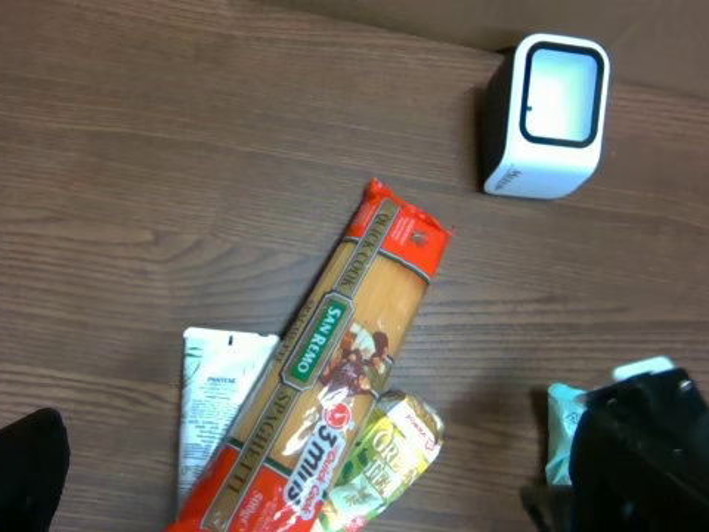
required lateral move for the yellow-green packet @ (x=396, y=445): right
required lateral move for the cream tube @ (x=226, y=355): left
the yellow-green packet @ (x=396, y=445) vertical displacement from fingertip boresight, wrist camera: down 7.6 in
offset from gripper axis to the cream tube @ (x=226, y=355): left 2.6 in and down 5.9 in
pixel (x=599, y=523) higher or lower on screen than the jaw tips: lower
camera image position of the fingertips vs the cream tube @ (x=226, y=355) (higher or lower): lower
